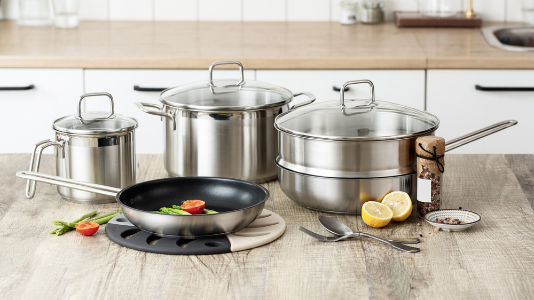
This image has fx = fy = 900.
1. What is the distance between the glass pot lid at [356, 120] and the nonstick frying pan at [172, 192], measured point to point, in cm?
~34 centimetres
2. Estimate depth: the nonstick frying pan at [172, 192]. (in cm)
Somewhere near 153 centimetres.
